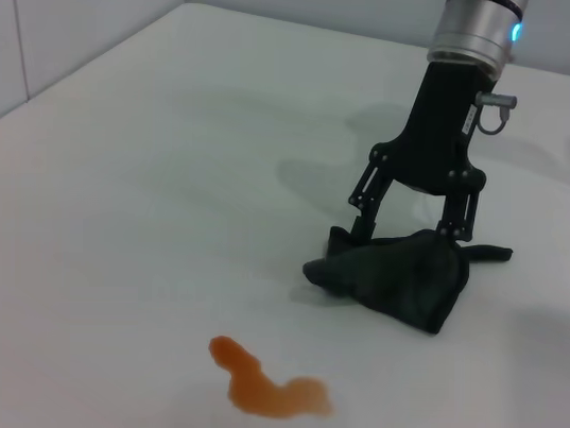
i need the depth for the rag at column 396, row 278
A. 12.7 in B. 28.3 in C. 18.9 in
C. 18.9 in

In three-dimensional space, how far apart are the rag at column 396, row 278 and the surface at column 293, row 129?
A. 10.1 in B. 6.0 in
A. 10.1 in

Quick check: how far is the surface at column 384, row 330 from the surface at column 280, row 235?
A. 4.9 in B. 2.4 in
A. 4.9 in

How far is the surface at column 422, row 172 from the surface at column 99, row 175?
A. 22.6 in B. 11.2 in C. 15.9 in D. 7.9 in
B. 11.2 in

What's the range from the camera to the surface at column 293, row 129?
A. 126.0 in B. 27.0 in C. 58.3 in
B. 27.0 in

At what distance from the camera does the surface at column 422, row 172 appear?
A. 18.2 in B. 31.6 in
A. 18.2 in

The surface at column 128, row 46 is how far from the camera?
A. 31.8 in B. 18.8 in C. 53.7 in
A. 31.8 in

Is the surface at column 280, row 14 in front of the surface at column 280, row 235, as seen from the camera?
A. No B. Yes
A. No

